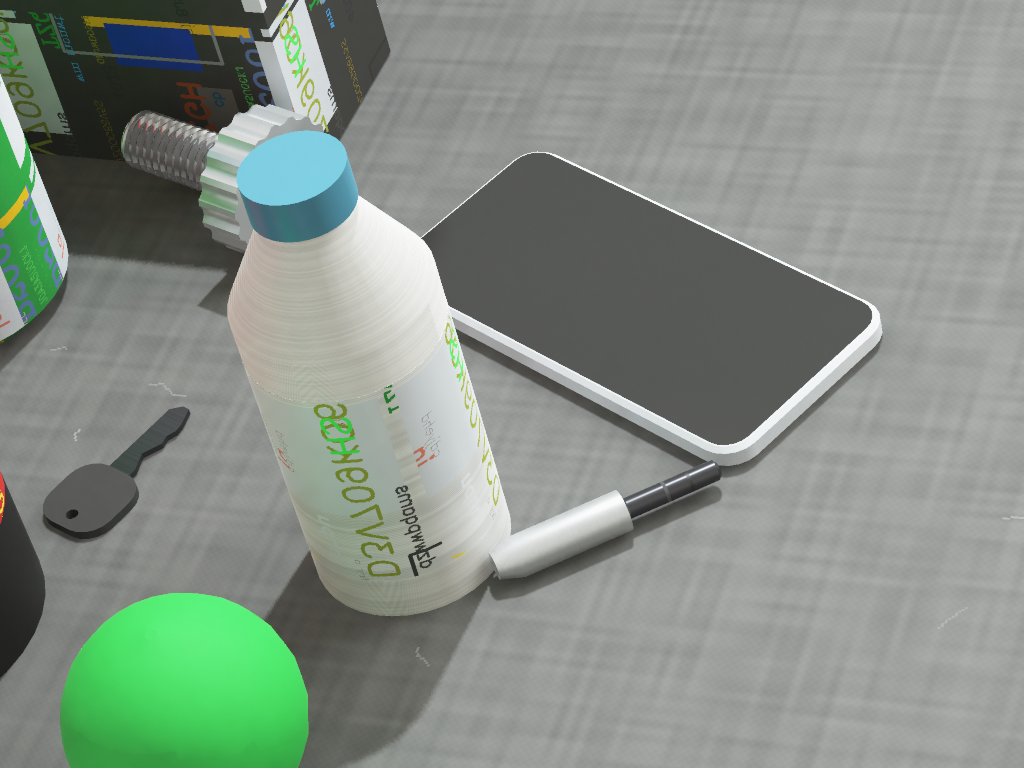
Point 332,582 lies at roughly 98.1 centimeters from the camera.
From the lens, the key @ 107,484 is about 103.8 centimeters away.
In camera coordinates, point 606,528 has a depth of 97.4 centimeters.
The actual distance between the bottle @ 362,386 and the plug @ 591,524 is close to 9.3 centimeters.
Checking point 458,153 against the bottle @ 362,386, the farther from the camera turns out to be point 458,153.
